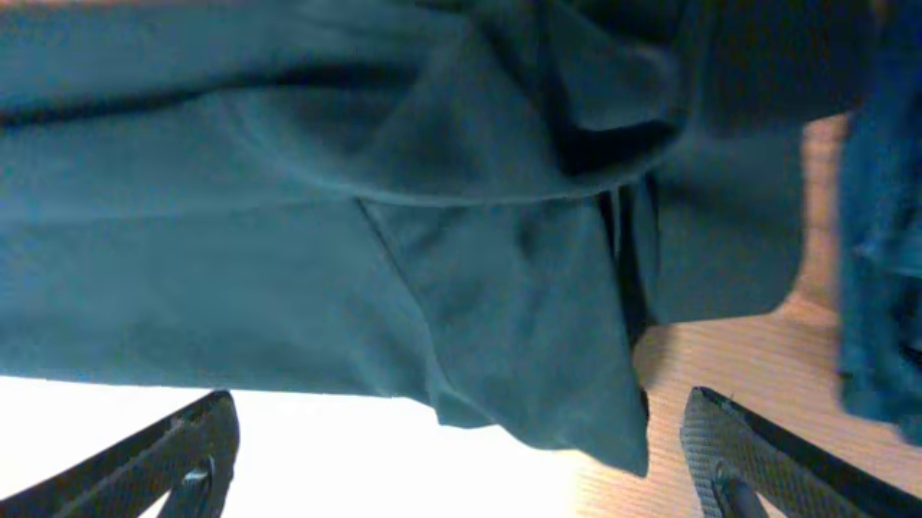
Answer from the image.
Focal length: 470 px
[request] How much left-right adjustment before the fingers are lined up with the soft black garment at pixel 526,110?
[reply] right by 2.8 centimetres
[request] How much left-right adjustment before the fingers are lined up with the navy cloth at pixel 882,158?
[reply] right by 16.5 centimetres
[request] need the TCP aimed at the soft black garment at pixel 526,110, camera frame up or down?
[reply] up
[request] How far vertically does the navy cloth at pixel 882,158 sit from the gripper's forward line, in the gripper's own frame?
[reply] up by 3.1 centimetres
